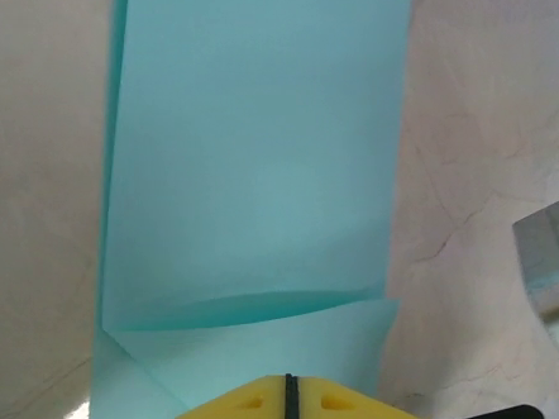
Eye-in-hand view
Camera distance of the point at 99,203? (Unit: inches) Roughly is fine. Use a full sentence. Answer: From the viewpoint of this photo, the point at 99,203 is 4 in away.
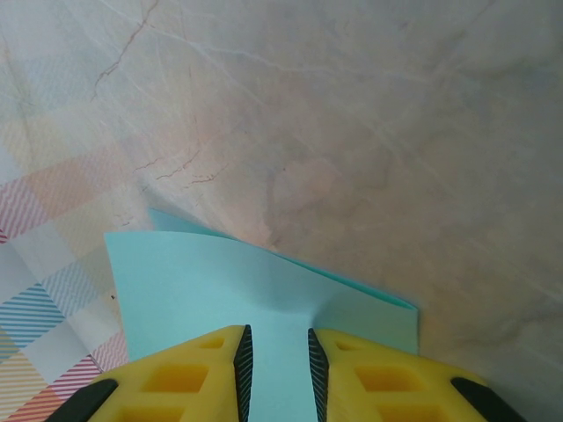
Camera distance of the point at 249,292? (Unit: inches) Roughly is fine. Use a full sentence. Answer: From the viewpoint of this photo, the point at 249,292 is 4 in away.
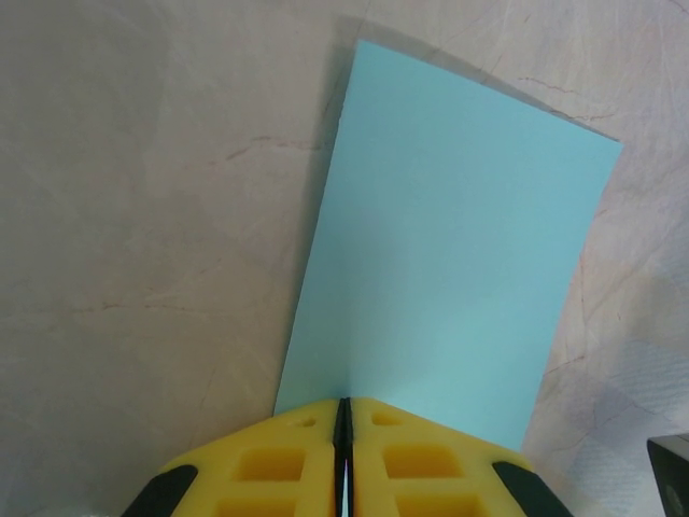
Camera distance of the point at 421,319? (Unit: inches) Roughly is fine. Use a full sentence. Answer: From the viewpoint of this photo, the point at 421,319 is 4 in away.
